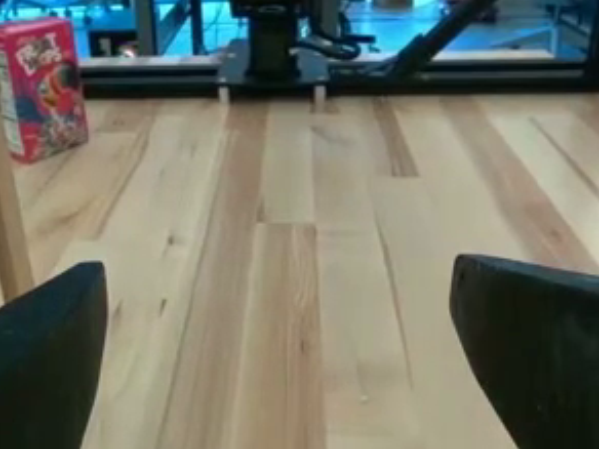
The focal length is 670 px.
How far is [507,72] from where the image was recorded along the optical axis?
79.4 centimetres

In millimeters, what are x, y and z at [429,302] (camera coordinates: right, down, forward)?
(77, 46, 418)

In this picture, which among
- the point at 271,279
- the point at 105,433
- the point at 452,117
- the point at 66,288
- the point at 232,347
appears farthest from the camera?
the point at 452,117

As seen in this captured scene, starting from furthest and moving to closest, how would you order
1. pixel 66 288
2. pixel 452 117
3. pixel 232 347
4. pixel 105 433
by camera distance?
pixel 452 117 → pixel 232 347 → pixel 105 433 → pixel 66 288

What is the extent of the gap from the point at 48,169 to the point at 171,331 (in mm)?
274

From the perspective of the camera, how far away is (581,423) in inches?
3.18

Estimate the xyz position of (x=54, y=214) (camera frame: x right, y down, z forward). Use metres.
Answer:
(-0.194, -0.008, 0.507)

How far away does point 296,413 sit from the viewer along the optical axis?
334 millimetres

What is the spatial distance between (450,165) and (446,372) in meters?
0.275

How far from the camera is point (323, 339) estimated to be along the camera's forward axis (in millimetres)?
385

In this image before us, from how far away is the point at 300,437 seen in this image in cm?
32.1

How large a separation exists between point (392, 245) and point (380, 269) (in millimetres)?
33

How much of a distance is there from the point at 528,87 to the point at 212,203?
1.443 feet

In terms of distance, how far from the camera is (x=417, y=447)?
1.046 ft

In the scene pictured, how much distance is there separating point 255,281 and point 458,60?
1.677 ft

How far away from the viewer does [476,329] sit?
0.102 meters

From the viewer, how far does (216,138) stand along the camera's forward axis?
0.651 meters

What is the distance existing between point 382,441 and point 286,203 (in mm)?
242

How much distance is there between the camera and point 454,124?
0.690 m

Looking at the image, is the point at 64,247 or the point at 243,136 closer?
the point at 64,247

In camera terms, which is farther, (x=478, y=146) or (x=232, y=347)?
(x=478, y=146)

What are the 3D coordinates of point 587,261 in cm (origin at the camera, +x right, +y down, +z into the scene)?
(18.7, 2.3, 46.4)

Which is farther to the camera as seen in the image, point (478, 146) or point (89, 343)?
point (478, 146)
